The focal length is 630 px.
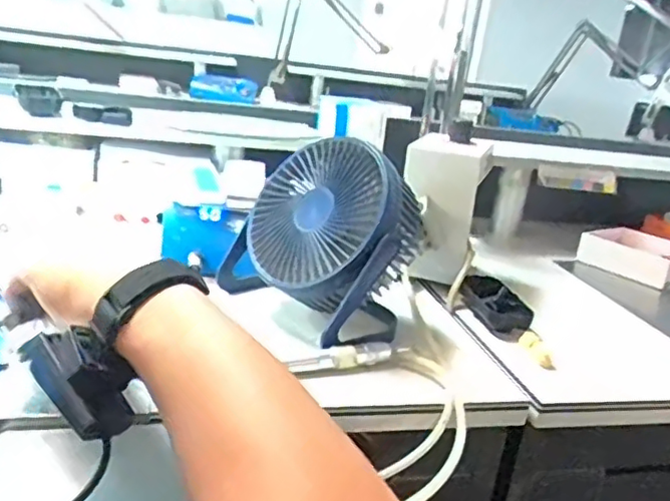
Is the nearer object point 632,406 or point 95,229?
point 632,406

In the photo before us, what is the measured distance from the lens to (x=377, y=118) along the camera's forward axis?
0.90 metres

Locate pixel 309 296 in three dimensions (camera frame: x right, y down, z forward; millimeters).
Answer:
(-24, 43, 592)

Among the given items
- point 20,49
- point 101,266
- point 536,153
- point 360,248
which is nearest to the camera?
point 360,248

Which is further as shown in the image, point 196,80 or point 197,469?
point 196,80

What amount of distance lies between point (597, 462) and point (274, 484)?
0.49 metres

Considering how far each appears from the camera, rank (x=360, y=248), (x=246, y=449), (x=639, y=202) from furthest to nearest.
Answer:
(x=639, y=202)
(x=360, y=248)
(x=246, y=449)

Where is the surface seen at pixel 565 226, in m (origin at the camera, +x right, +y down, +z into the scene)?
(0.408, -0.042, 1.118)

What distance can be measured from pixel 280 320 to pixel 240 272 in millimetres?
84

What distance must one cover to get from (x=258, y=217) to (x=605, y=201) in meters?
0.67

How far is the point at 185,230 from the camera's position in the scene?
2.303 feet

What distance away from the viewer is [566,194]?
101.8 cm

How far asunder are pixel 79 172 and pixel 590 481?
27.73 inches

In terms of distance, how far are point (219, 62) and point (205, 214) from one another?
1.57 m

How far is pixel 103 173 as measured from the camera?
0.82 metres

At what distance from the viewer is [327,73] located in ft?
7.61

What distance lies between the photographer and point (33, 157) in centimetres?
80.0

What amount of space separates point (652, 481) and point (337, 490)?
1.795 ft

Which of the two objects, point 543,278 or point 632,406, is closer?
point 632,406

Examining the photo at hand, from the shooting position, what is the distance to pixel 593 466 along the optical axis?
634 mm

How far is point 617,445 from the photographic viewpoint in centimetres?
61.8

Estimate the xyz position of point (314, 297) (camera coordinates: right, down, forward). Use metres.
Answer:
(-0.019, 0.044, 0.591)

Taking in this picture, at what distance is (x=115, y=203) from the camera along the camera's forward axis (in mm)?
820
